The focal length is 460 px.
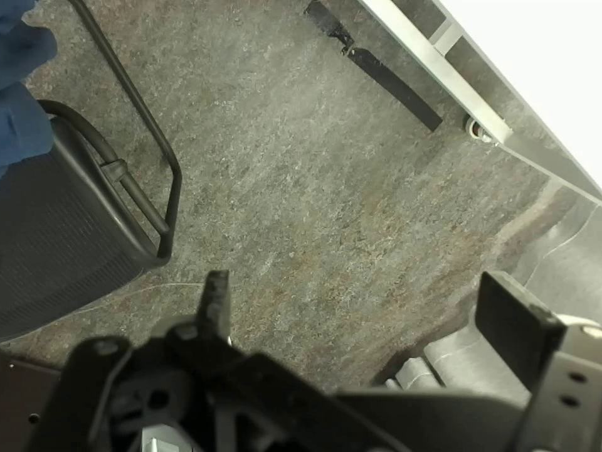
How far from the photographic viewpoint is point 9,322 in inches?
37.89

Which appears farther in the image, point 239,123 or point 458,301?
point 458,301

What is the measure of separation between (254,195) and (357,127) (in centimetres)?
39.9

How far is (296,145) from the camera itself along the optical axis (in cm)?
147.1

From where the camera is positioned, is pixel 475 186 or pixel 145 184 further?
pixel 475 186

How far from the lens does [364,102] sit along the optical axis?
1.454 meters

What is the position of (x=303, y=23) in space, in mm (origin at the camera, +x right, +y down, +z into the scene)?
(4, -567, 1296)

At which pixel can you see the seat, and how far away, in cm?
(30, 245), 90.0 cm

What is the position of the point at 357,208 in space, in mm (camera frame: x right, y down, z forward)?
(194, -61, 1636)

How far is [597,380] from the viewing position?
9.5cm

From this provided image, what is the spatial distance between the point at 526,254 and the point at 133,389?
6.550ft

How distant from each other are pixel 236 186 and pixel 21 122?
1010 mm

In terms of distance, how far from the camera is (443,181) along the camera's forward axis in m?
1.663

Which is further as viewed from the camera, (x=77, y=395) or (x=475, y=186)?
(x=475, y=186)

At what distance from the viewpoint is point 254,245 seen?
1.607m

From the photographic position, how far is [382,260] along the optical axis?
5.817ft

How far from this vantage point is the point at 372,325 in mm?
1929

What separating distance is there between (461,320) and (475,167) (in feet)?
2.375
